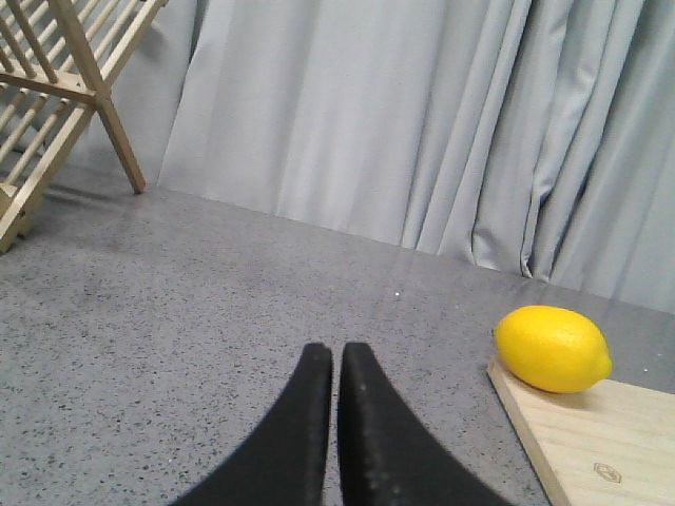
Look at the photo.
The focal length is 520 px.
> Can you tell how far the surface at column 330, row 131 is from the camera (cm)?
It's roughly 79.5 cm from the lens.
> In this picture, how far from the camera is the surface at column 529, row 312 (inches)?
16.8 in from the camera.
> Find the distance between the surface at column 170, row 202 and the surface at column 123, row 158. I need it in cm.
Best guess: 9.9 cm.
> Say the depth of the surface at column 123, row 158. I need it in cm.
Its depth is about 65.6 cm.
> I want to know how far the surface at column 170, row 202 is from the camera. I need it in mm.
The surface at column 170, row 202 sits about 735 mm away.
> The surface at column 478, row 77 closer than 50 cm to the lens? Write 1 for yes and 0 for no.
0
